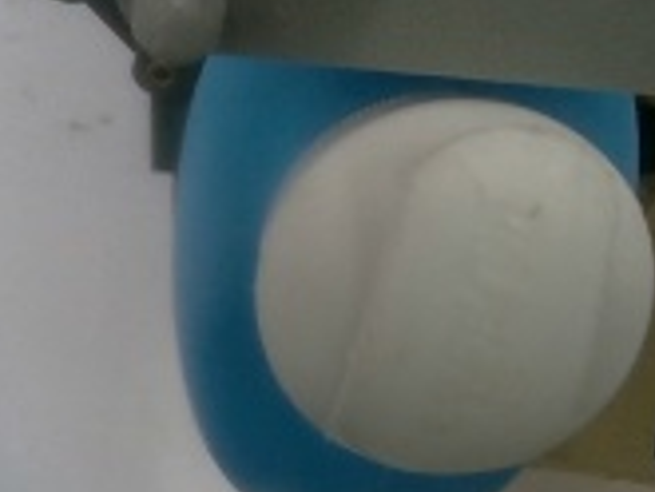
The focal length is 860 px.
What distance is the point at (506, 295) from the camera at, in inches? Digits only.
3.0
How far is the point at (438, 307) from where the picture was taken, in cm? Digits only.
7.7
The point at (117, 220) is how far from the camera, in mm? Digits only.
315
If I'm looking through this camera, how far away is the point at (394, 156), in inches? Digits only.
3.0
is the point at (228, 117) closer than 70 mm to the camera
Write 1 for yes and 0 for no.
0
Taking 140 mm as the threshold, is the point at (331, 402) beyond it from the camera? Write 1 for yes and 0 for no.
0
